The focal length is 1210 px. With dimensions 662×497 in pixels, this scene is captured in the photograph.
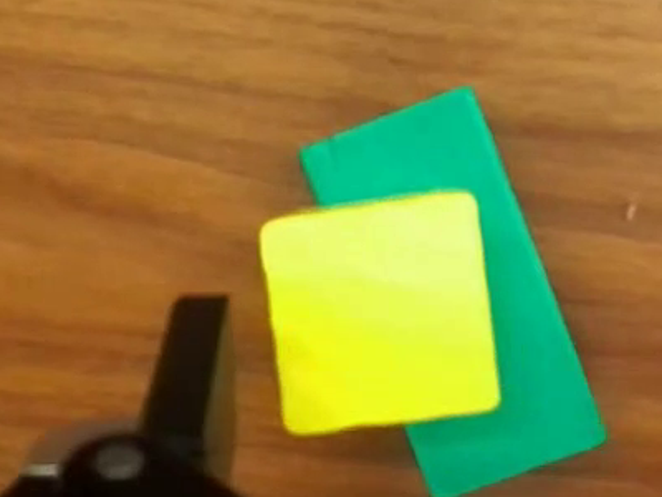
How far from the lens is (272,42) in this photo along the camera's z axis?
0.220 m

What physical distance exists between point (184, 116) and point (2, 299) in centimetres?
4.9

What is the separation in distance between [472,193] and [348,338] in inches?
1.06

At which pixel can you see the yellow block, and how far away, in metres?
(384, 313), 0.171 metres

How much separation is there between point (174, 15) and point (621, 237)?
0.090m

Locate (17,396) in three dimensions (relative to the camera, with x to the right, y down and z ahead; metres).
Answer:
(-0.059, 0.028, 0.230)

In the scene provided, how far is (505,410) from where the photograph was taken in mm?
189

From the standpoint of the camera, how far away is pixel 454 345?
17.1 centimetres

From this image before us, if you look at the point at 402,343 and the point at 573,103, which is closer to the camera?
the point at 402,343

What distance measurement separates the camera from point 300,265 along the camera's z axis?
17.2 cm

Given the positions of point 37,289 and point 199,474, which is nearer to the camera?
point 199,474

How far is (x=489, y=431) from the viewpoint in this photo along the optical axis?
190 millimetres

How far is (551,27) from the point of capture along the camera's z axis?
21.4 centimetres

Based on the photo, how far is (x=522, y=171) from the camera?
21.7cm

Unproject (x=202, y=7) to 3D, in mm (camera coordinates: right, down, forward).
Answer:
(-23, -44, 221)

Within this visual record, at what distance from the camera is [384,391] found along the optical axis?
0.566 feet

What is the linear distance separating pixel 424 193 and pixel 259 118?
57 millimetres

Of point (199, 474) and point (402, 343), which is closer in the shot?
point (199, 474)
